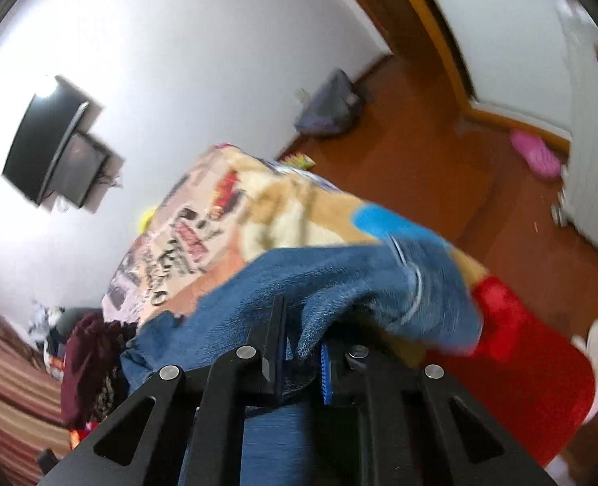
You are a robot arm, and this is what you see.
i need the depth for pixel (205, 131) approx. 1290 millimeters
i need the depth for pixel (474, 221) approx. 628 millimeters
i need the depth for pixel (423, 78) approx. 1143 millimeters
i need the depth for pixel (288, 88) approx. 1370 millimeters
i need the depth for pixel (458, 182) approx. 728 millimeters
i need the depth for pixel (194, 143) approx. 1294 millimeters
